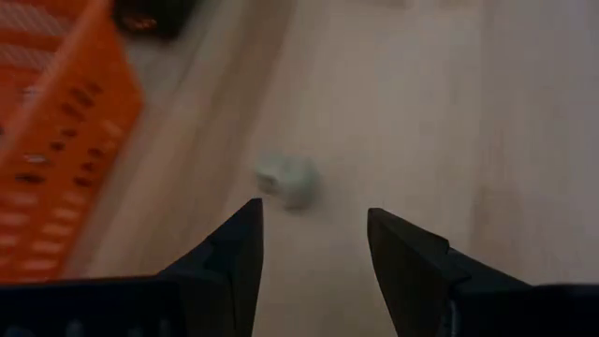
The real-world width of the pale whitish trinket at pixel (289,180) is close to 3 cm.
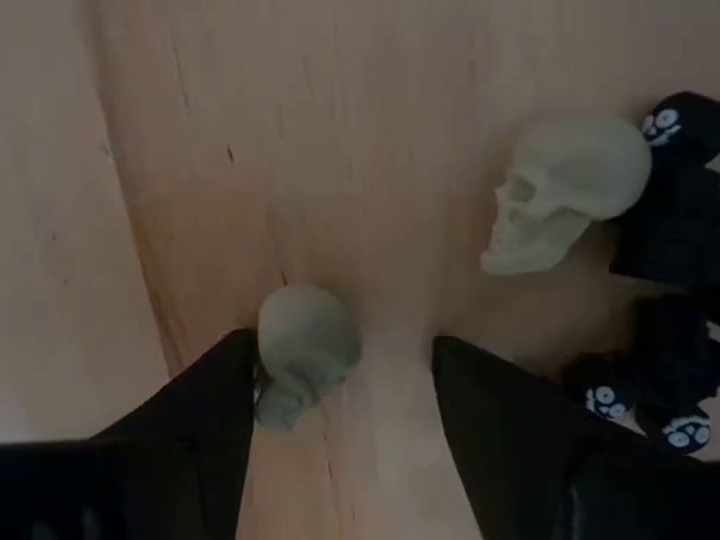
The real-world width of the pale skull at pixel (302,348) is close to 2 cm.
